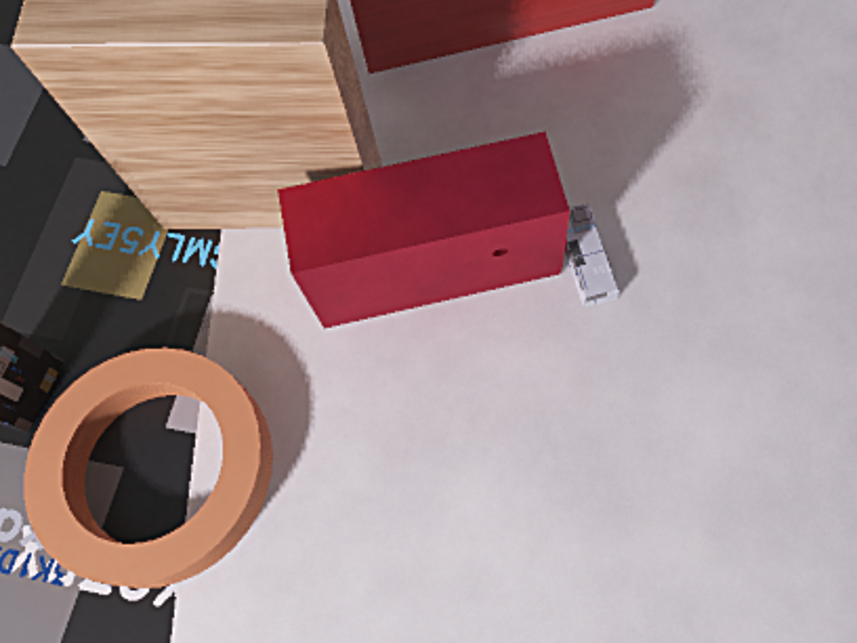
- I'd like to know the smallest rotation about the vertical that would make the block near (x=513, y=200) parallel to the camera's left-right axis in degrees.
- About 12 deg.
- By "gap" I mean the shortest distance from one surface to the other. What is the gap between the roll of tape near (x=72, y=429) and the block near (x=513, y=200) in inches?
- About 2.0 inches.
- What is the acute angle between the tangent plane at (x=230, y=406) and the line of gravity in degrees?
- About 90 deg.
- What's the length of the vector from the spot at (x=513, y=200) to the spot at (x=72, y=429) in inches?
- About 9.4 inches.
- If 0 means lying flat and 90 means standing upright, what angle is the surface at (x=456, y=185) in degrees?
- About 0 deg.
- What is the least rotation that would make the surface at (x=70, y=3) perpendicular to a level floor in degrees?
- About 90 deg.
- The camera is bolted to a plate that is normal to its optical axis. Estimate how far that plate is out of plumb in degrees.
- About 70 deg.
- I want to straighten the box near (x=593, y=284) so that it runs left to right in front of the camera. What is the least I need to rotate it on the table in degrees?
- About 76 deg.
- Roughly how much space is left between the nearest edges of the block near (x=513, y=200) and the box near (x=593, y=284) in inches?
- About 0.2 inches.
